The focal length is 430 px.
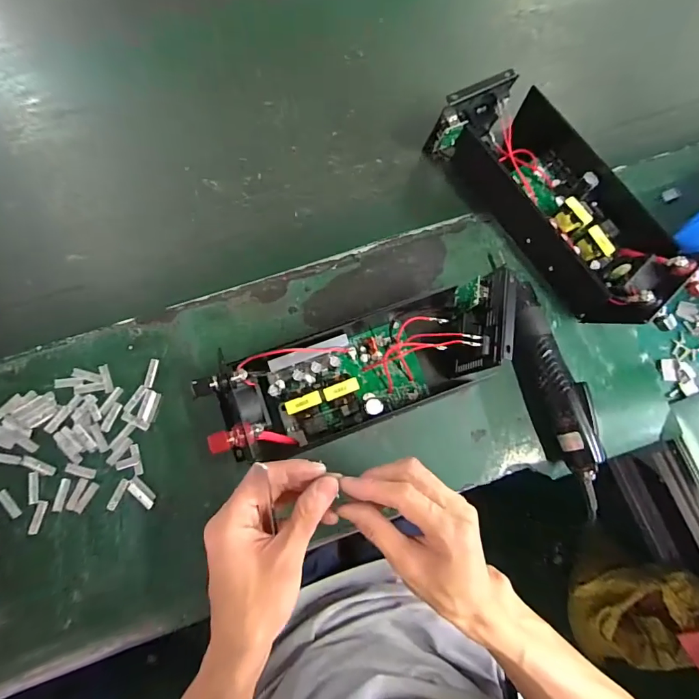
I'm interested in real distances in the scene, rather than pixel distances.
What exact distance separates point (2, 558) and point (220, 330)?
0.942ft

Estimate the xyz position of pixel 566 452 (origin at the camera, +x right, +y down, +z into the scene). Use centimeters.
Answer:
(21.3, 10.1, 41.6)

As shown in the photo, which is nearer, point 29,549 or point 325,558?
point 29,549

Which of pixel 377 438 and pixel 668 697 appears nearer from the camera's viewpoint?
pixel 377 438

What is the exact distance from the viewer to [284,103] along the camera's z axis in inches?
46.08

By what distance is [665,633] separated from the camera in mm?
870

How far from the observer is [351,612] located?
0.459 meters

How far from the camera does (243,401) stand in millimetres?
375

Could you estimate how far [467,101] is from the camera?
0.479 metres

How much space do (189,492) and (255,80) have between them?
1.100 metres

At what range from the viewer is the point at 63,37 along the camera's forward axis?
929 millimetres

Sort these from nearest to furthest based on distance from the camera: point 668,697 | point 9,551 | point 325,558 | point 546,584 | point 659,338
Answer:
point 9,551 < point 659,338 < point 325,558 < point 668,697 < point 546,584

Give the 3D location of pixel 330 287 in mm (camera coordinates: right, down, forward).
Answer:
(-21, -70, 481)

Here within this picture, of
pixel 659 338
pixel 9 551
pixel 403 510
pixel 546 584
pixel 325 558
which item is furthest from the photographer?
pixel 546 584

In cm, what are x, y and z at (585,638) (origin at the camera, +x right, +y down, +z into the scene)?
(51.6, 63.2, 93.1)

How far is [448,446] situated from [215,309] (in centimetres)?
29.1

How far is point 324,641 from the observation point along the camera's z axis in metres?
0.440

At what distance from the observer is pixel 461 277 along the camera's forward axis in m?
0.486

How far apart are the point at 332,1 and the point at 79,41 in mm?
603

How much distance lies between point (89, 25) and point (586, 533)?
1577mm

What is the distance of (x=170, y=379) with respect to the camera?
0.442 metres

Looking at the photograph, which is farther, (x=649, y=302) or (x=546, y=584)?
(x=546, y=584)

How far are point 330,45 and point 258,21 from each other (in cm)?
19.5
